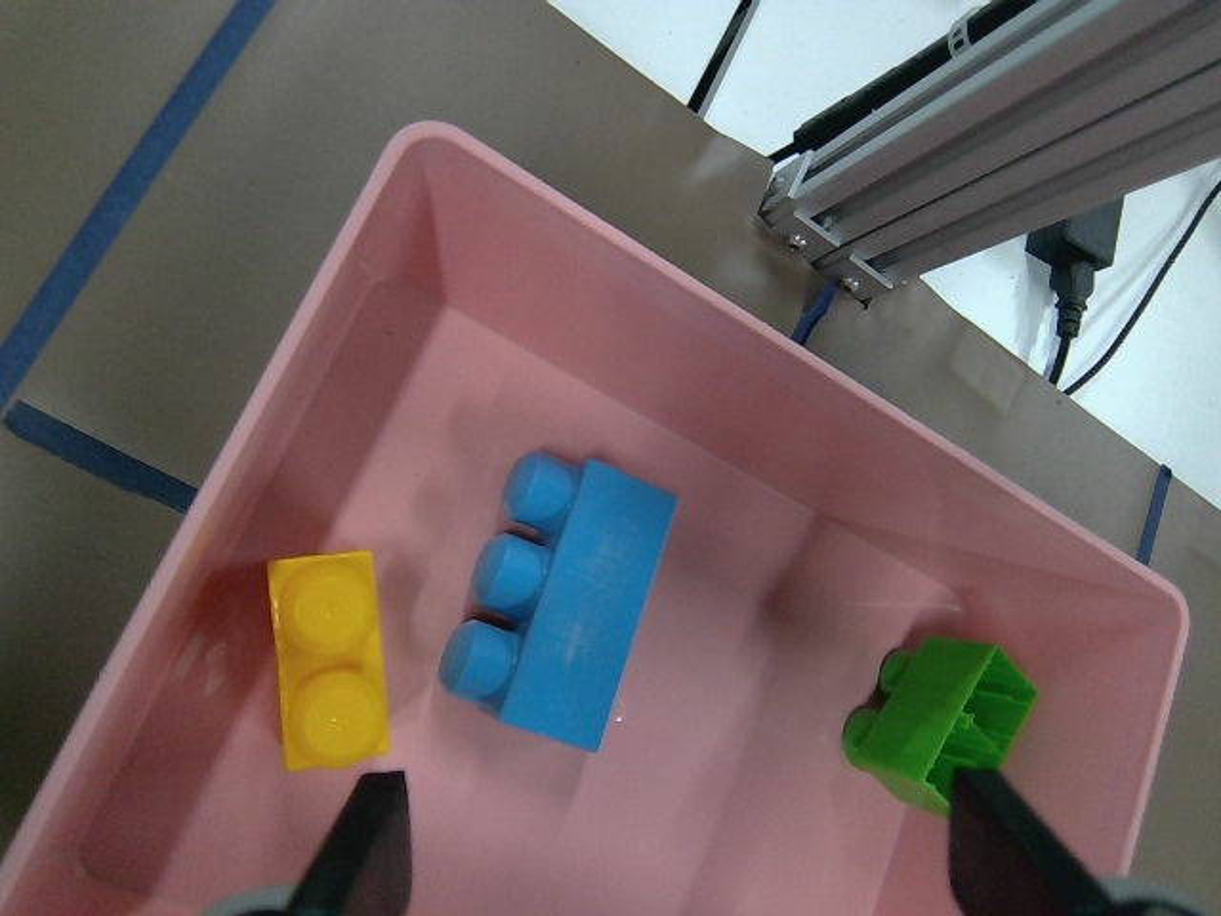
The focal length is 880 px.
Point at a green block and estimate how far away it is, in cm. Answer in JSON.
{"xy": [960, 701], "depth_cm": 34.2}
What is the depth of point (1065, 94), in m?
0.262
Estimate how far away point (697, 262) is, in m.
0.376
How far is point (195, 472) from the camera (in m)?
0.296
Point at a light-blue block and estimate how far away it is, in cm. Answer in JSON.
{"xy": [569, 592], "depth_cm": 30.6}
